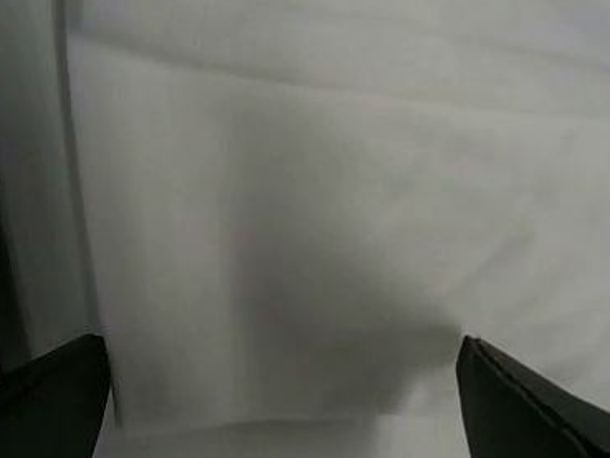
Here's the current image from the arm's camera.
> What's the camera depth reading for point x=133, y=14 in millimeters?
134
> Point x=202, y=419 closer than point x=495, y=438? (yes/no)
No
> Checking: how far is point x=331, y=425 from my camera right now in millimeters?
168
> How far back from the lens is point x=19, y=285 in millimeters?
142
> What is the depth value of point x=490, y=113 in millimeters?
155
